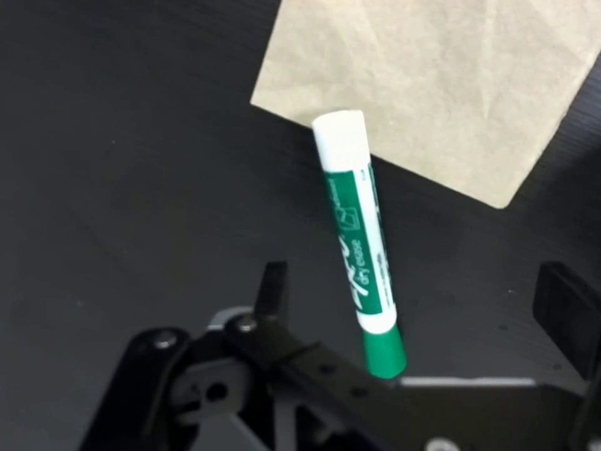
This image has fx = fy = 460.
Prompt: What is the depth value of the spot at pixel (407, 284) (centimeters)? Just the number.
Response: 20.5

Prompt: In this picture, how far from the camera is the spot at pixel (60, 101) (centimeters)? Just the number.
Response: 18.1

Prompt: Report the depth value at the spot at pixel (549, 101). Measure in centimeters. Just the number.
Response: 15.9

